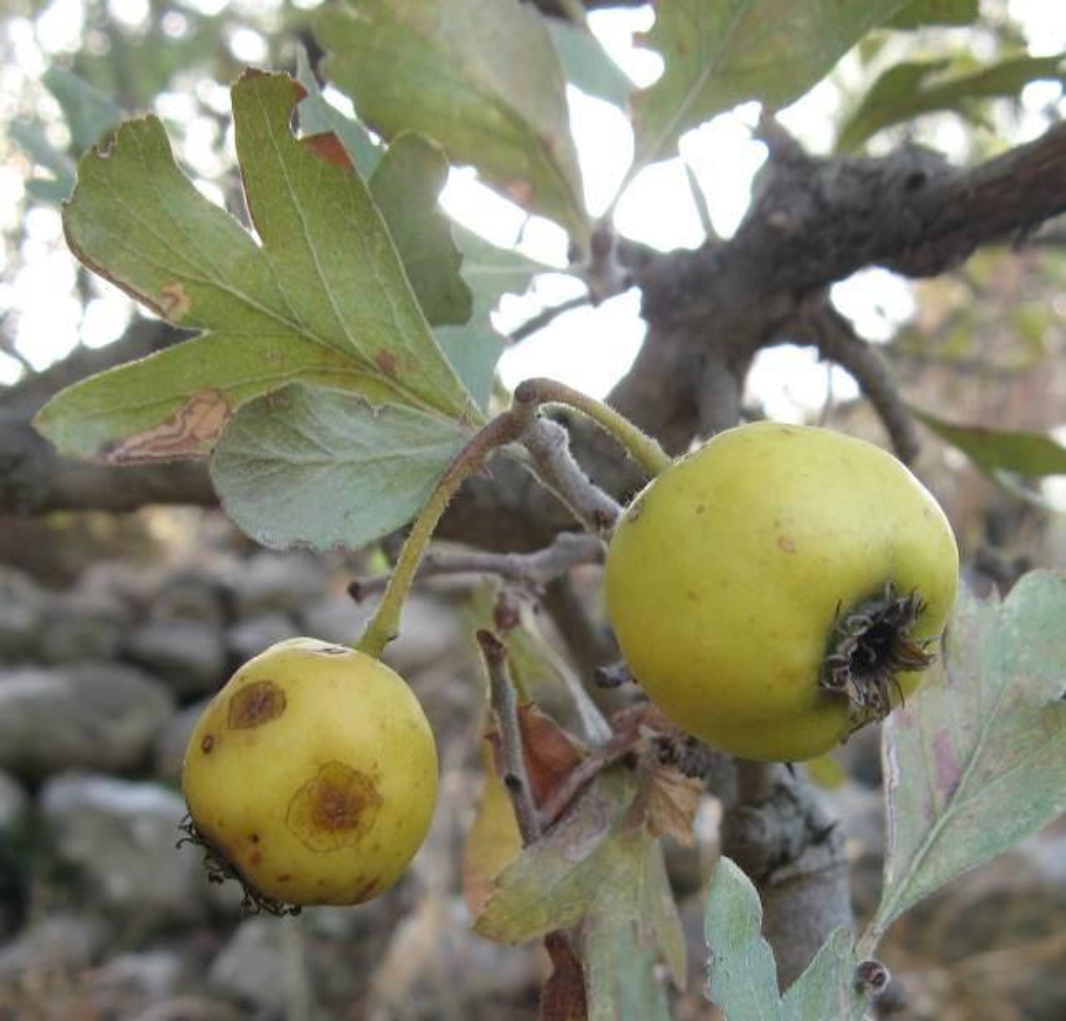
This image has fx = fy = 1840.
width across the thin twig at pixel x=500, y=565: 0.2 centimeters.
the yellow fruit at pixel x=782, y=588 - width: 2.2 centimeters.
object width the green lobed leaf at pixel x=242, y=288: 2.7 centimeters.
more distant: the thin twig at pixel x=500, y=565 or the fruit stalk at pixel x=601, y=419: The thin twig.
